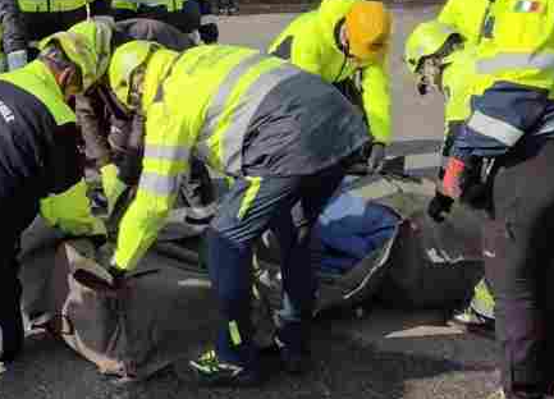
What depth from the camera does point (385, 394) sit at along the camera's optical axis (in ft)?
13.3

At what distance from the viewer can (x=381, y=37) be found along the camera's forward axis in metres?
4.55

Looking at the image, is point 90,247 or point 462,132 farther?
point 90,247

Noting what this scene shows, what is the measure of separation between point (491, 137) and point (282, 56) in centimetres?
194

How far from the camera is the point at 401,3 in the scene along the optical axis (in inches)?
726

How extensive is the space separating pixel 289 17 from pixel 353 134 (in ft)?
40.9

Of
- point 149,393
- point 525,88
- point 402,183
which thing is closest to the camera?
point 525,88

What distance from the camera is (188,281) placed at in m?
4.32

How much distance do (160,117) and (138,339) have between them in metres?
1.00

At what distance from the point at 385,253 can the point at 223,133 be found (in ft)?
4.08

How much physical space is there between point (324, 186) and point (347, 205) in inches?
44.7

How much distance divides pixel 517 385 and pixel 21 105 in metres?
2.07

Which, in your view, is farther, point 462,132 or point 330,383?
point 330,383

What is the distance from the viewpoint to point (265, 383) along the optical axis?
410 cm

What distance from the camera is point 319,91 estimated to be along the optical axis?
3757mm

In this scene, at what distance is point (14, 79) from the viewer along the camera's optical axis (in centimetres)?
376

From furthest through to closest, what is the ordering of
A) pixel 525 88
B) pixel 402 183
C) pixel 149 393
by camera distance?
pixel 402 183 → pixel 149 393 → pixel 525 88

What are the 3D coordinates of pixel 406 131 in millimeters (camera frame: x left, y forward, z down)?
(-1124, 8665, -597)

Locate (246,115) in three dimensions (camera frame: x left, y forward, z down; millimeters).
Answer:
(114, 3663, -311)

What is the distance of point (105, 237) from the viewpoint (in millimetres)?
4366

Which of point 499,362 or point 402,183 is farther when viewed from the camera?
point 402,183

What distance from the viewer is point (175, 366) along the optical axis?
13.6ft

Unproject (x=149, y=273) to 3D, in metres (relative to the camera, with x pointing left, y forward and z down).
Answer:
(0.56, 4.29, 0.32)
